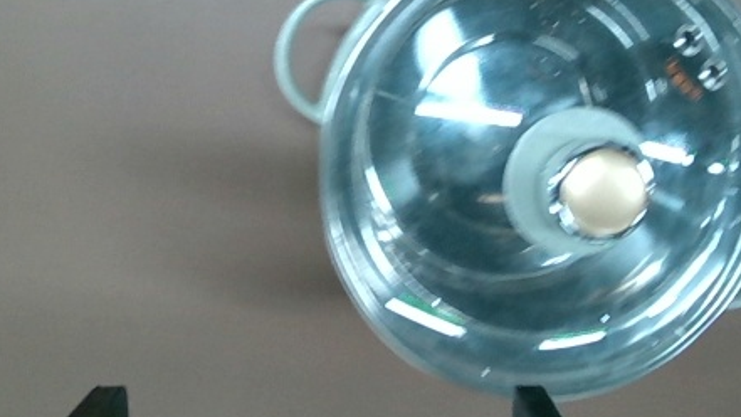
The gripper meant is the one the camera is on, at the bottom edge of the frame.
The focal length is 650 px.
In camera terms, does the TCP go up or down to point at the beige knob at [605, 184]?
1. down
2. up
Answer: 2
distance left right from fingers to the lid at [553, 142]?
1. 9.4 centimetres right
2. 9.4 centimetres left
Answer: 1
What distance is the beige knob at [605, 184] from the camera at?
1. 52.3 centimetres
2. 27.2 centimetres
3. 14.2 centimetres
4. 7.4 centimetres
Answer: 2
left or right of the jaws: the beige knob at [605, 184]
1. right
2. left
Answer: 1
What's the approach distance from the fingertips to the lid at [553, 142]?
1. 6.4 centimetres
2. 12.9 centimetres
3. 3.2 centimetres
4. 26.0 centimetres
Answer: 2
